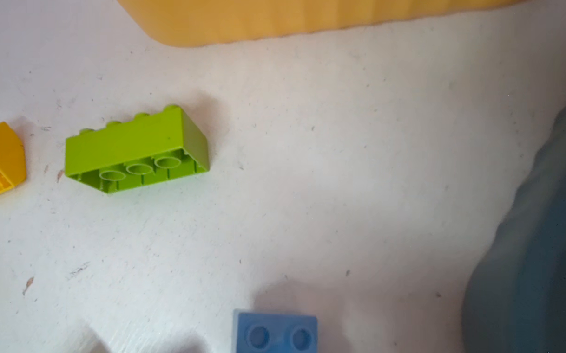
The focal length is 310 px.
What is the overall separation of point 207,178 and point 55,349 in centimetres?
12.1

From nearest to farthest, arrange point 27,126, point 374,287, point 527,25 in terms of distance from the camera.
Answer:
point 374,287, point 527,25, point 27,126

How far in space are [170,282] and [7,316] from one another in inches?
4.18

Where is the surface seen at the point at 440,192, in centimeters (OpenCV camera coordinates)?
(6.7, 0.8, 14.5)

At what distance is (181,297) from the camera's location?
14.6 centimetres

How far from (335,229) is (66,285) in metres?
0.15

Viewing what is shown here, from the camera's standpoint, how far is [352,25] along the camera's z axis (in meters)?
0.17

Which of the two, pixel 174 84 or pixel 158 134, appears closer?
pixel 158 134

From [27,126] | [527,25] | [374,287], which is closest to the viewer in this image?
[374,287]

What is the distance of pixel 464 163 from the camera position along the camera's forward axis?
0.15m

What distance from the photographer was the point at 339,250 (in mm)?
143

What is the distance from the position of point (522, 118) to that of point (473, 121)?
1.8 cm

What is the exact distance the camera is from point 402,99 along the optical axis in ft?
0.53

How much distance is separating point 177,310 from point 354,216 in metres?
0.10

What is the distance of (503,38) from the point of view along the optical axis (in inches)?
6.38

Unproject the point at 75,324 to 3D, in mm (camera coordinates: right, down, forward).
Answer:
(-113, 76, 150)

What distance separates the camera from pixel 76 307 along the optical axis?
0.15 meters

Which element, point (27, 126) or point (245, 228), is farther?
point (27, 126)

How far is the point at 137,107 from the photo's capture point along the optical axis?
7.25 inches

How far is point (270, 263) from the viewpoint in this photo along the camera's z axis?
14.6 centimetres

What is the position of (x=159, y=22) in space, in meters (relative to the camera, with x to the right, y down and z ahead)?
(-0.063, -0.071, 0.160)

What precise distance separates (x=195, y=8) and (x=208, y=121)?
0.164ft

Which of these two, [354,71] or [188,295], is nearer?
[188,295]
